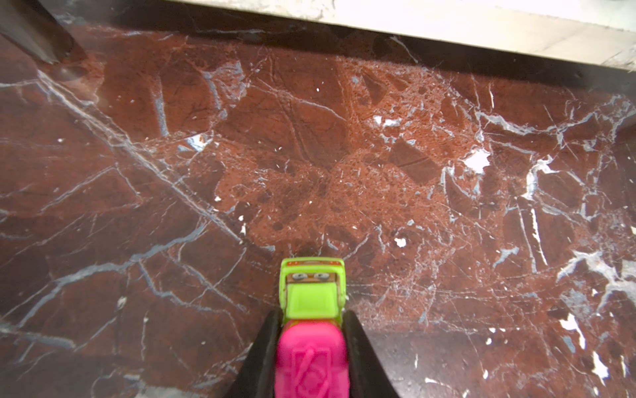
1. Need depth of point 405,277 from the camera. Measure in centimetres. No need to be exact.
12 centimetres
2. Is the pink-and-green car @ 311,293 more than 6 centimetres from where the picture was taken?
yes
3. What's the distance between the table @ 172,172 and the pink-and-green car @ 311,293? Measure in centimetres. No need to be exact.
9 centimetres
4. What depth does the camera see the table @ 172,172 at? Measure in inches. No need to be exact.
5 inches
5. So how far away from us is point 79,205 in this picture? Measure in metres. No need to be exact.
0.11 metres
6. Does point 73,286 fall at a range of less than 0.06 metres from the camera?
no
